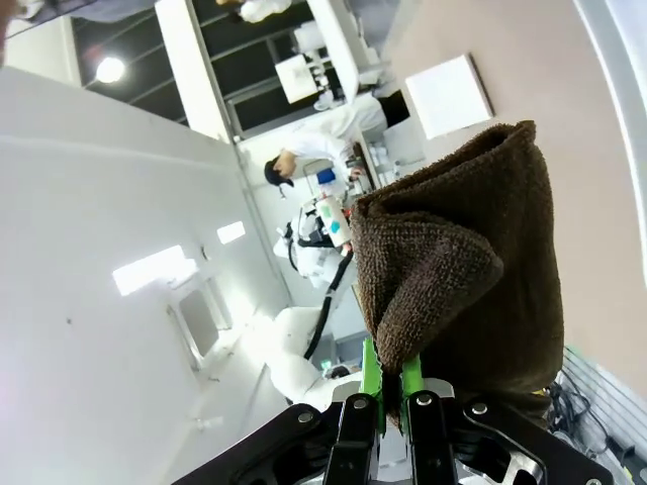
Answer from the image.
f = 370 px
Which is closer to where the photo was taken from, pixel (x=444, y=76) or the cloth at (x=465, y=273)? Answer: cloth at (x=465, y=273)
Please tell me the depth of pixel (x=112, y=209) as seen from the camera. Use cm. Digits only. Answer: 231.9
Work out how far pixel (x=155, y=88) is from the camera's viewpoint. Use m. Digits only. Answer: 5.104
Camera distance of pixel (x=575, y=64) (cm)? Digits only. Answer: 25.7
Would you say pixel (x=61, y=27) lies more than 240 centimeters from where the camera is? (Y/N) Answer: Y
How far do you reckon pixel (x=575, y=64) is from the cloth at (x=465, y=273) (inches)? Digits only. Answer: 12.2
